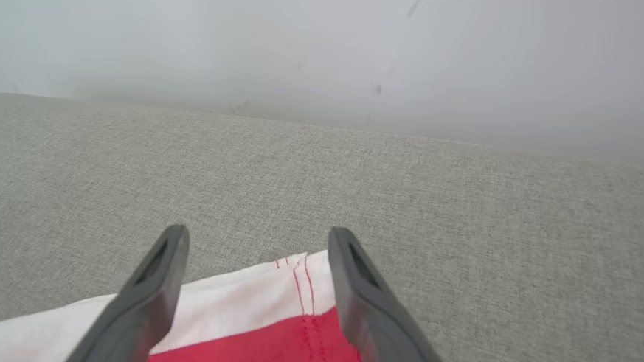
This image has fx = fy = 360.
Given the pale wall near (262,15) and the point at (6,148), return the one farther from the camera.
the pale wall near (262,15)
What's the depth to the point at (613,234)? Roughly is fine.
198 millimeters
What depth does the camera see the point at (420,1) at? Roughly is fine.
331 millimeters
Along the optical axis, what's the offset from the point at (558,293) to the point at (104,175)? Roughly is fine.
65 millimeters
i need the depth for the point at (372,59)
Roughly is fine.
387 millimeters
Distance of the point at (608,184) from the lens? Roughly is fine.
221 millimeters
